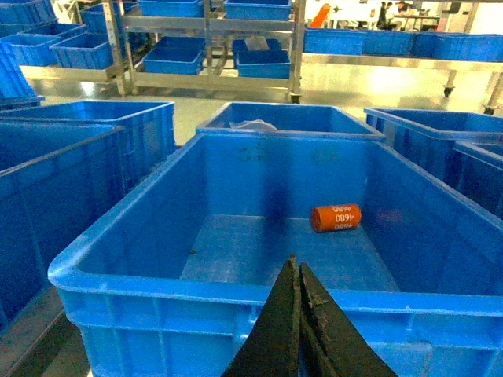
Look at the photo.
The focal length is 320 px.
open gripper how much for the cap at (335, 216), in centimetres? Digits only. 4.4
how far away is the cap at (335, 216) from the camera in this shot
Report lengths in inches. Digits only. 21.4
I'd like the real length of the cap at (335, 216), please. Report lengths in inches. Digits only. 3.5
